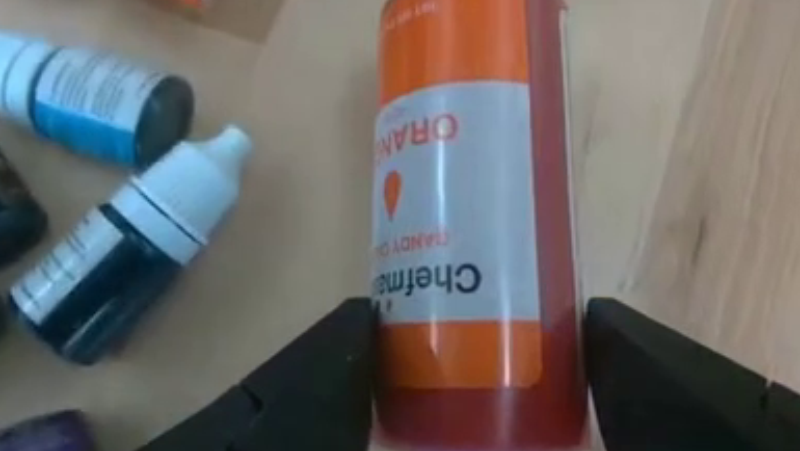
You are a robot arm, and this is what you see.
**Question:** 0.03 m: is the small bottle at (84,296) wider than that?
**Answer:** Nope

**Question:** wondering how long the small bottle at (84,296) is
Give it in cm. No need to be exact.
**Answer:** 5 cm

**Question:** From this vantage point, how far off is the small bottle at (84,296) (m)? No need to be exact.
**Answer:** 0.11 m

